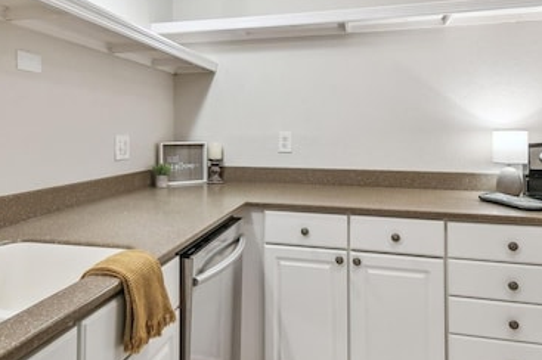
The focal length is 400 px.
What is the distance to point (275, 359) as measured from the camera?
6.29 ft

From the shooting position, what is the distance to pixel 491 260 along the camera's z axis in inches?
66.8

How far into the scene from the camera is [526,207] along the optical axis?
1.73 m

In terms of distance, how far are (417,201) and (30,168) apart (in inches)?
63.4

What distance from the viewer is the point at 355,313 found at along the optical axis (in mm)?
1824

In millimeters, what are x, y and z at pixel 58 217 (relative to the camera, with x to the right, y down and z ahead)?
(-787, 133, 1451)

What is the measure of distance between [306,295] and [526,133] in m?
1.33

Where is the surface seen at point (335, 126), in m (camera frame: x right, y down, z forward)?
(0.37, -0.33, 2.34)

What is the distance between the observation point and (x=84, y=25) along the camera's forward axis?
1353mm

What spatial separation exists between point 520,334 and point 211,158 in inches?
66.2

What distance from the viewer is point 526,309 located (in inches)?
66.7

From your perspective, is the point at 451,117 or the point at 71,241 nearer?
the point at 71,241

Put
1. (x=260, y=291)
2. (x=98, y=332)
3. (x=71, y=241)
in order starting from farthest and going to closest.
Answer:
1. (x=260, y=291)
2. (x=71, y=241)
3. (x=98, y=332)

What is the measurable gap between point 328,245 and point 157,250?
91 centimetres

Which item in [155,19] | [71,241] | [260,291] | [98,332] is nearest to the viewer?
[98,332]

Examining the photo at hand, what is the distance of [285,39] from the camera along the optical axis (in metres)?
2.34

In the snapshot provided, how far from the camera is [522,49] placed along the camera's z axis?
6.92 ft

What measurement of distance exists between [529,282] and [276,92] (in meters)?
1.50

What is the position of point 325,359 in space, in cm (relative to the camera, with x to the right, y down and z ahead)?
(22, 76, 188)

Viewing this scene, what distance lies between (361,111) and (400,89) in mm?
246

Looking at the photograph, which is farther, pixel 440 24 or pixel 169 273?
pixel 440 24

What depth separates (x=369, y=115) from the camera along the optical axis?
230cm
